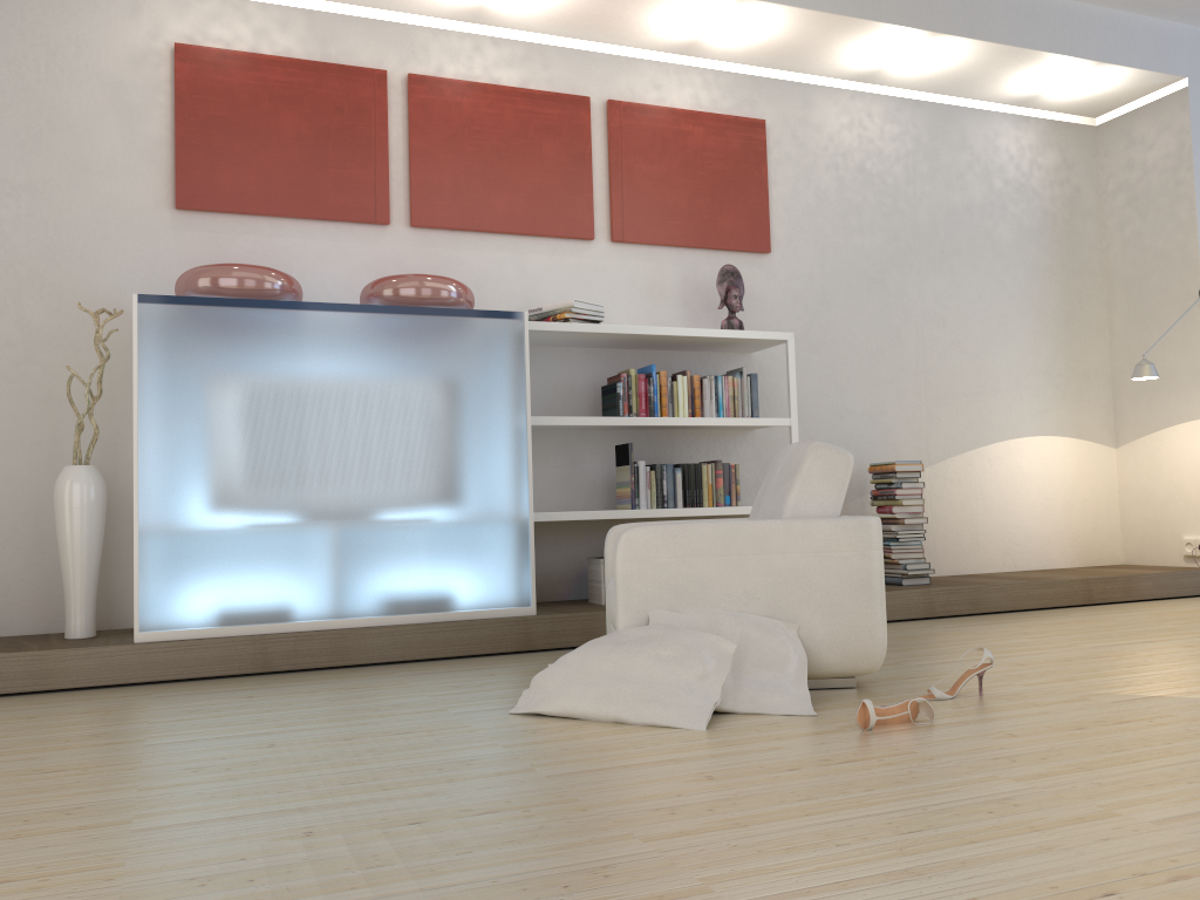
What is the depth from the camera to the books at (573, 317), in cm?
534.9
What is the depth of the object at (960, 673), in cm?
331.5
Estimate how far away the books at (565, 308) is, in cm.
536.8
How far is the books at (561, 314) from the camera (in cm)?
536.6
